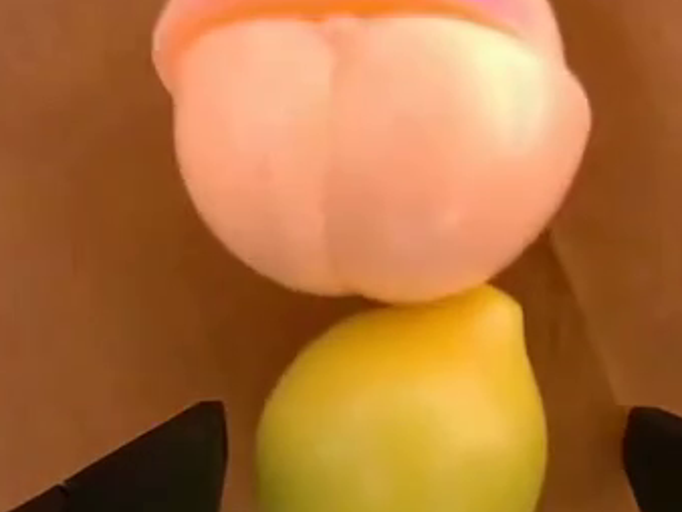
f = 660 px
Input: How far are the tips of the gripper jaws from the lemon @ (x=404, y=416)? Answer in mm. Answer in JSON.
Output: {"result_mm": 22}
